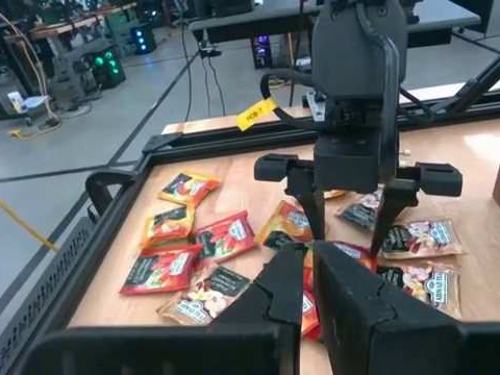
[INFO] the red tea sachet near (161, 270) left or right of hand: Left.
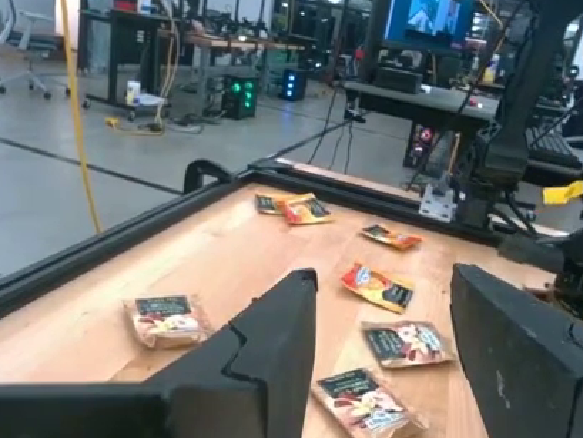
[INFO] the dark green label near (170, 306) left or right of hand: Left.
